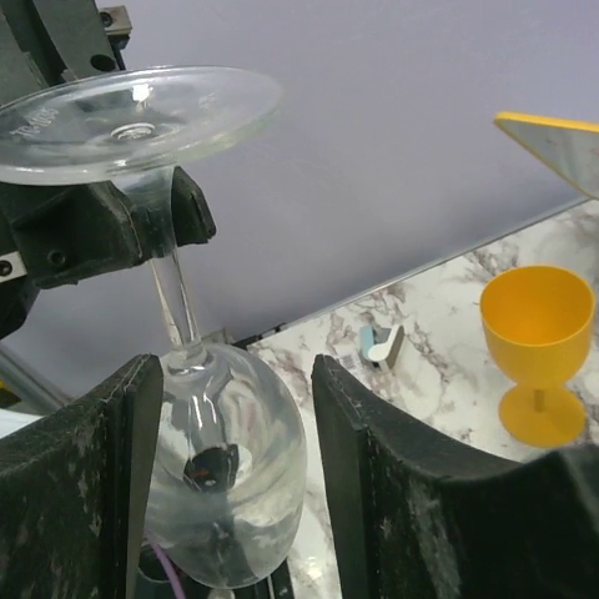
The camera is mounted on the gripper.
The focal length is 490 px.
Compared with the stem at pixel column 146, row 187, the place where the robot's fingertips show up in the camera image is lower.
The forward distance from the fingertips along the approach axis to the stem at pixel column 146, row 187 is 1.1 cm.
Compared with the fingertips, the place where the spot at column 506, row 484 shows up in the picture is lower.
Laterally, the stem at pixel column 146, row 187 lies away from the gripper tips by 1.9 cm left.
